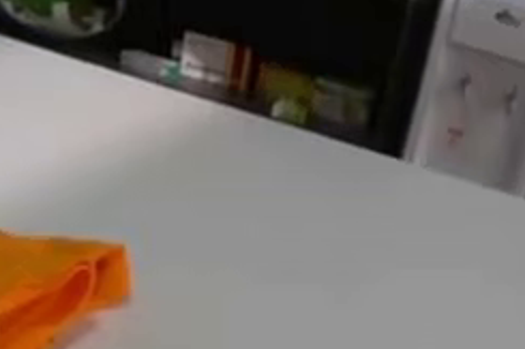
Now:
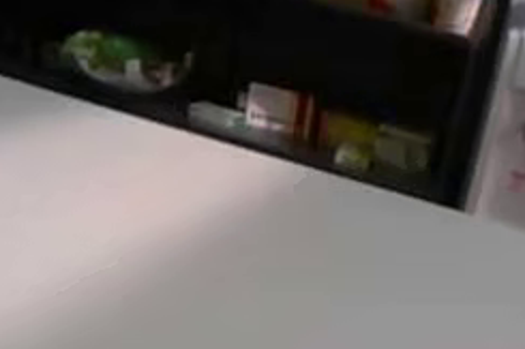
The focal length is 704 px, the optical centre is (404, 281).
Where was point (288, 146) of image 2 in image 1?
[224, 98]
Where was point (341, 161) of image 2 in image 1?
[279, 114]
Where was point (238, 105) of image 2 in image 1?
[173, 55]
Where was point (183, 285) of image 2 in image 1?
[91, 214]
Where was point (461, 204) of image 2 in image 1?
[398, 160]
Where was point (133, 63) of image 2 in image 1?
[61, 6]
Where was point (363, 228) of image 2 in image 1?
[281, 167]
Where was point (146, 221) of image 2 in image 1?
[57, 153]
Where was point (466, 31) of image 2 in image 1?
out of view
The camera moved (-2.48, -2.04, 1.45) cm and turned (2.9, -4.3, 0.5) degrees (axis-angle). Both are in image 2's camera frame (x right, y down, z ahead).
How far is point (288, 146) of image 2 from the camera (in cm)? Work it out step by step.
Same point in image 1: (224, 98)
Lens distortion: small
Corrected for the turn = (224, 98) rotated by (-2.9, 4.3, -0.5) degrees = (280, 139)
Parallax in x = 280 - 288 = -8 px, too small to triangulate
Estimated depth ~ 183.7 cm
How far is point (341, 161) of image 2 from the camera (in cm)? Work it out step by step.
Same point in image 1: (279, 114)
Lens distortion: small
Corrected for the turn = (279, 114) rotated by (-2.9, 4.3, -0.5) degrees = (333, 154)
Parallax in x = 333 - 341 = -8 px, too small to triangulate
Estimated depth ~ 176.1 cm
